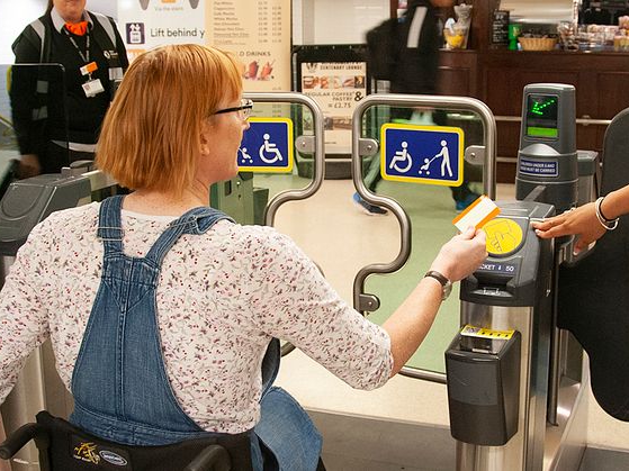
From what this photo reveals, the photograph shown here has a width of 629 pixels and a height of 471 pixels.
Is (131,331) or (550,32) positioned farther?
(550,32)

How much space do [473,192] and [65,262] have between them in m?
1.97

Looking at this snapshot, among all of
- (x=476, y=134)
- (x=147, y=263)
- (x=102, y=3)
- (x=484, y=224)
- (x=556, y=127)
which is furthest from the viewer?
(x=102, y=3)

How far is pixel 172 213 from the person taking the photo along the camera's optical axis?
152 centimetres

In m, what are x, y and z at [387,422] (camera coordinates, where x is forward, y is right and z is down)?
(3.45, 0.26, 0.67)

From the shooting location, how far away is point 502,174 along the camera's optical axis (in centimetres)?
811

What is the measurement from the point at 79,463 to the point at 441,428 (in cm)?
207

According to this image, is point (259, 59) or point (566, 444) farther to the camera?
point (259, 59)

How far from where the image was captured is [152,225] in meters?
1.50

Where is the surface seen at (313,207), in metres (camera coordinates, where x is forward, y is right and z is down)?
(7.00, -0.01, -0.20)

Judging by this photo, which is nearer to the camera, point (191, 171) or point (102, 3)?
point (191, 171)

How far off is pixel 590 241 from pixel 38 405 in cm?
155

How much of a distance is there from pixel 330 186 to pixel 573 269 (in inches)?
210

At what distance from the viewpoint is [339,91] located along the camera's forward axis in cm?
818

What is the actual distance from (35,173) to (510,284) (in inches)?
106

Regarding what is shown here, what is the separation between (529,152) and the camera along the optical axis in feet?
8.18

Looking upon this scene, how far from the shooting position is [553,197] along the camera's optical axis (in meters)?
2.50

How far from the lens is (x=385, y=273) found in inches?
143

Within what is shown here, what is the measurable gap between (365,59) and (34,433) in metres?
6.83

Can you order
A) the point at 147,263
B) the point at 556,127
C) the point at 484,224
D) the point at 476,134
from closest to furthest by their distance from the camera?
the point at 147,263 < the point at 484,224 < the point at 556,127 < the point at 476,134

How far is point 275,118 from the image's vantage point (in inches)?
140

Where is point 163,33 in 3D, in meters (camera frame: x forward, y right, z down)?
(6.81, -1.06, -1.42)

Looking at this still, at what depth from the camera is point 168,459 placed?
1.48m
